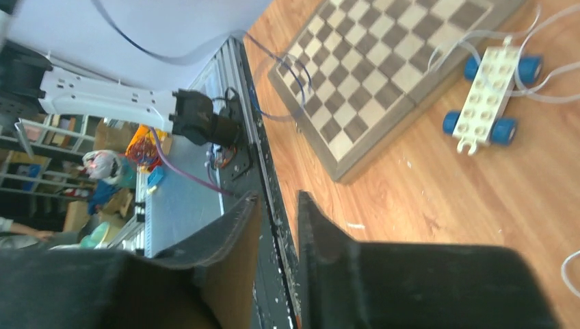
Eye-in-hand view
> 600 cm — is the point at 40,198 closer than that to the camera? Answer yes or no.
yes
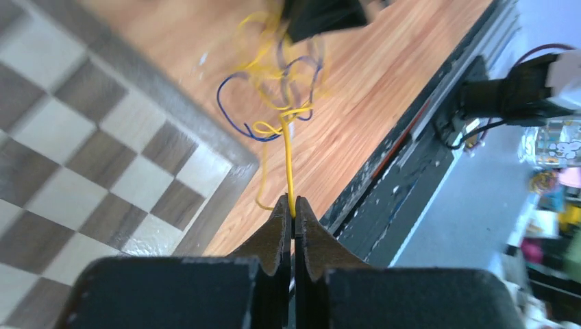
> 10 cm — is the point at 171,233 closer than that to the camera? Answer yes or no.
no
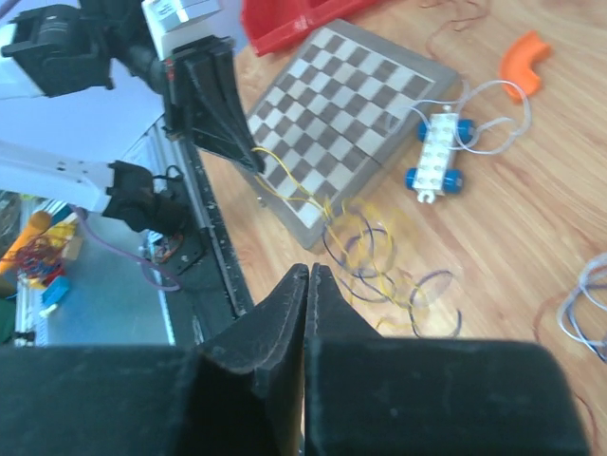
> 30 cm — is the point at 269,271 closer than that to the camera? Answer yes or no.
no
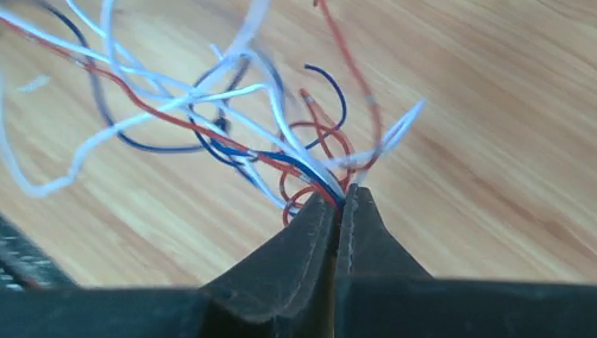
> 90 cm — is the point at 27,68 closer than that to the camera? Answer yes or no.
yes
